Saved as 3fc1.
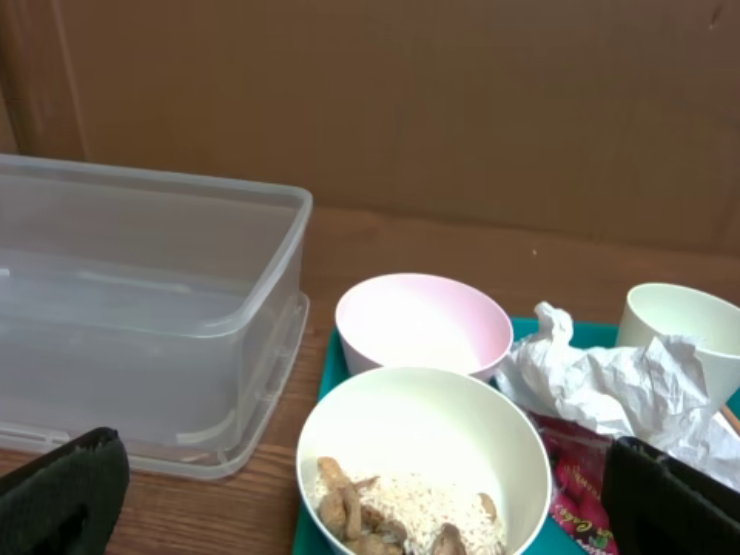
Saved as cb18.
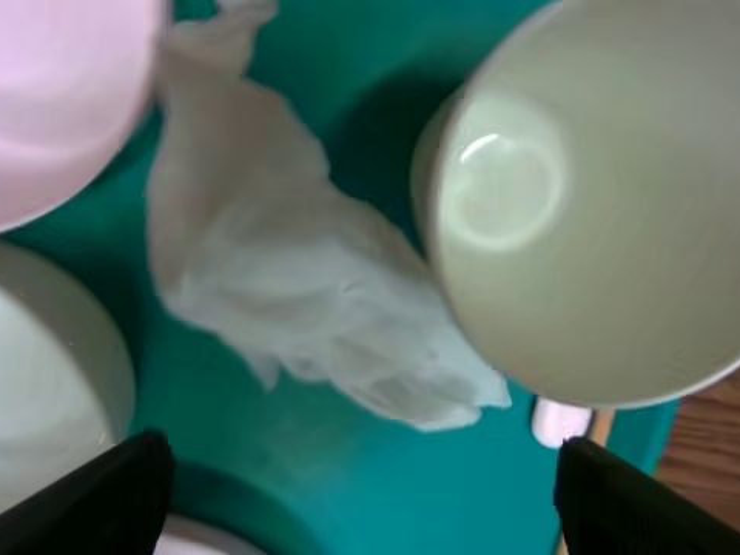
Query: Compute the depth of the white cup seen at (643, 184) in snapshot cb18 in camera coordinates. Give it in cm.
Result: around 13.1 cm
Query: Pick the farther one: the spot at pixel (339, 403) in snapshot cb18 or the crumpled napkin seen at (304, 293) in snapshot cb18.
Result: the spot at pixel (339, 403) in snapshot cb18
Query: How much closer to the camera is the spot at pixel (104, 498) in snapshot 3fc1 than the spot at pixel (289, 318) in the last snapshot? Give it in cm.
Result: 6.2 cm
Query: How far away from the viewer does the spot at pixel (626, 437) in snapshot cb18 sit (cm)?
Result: around 19.2 cm
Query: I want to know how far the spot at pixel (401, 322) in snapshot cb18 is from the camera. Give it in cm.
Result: around 15.5 cm
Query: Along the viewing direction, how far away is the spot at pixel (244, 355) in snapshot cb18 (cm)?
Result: around 18.0 cm
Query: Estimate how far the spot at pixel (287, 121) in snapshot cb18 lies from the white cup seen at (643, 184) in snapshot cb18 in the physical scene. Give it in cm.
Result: around 10.3 cm
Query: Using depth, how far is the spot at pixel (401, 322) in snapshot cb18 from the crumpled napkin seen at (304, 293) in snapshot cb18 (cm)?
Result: around 3.2 cm
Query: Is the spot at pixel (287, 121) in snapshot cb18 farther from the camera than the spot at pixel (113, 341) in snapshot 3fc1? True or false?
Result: false
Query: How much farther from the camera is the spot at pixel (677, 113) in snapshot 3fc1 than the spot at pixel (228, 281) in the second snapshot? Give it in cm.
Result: 38.5 cm
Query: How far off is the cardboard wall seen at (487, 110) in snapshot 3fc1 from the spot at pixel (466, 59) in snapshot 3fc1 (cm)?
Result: around 5.9 cm
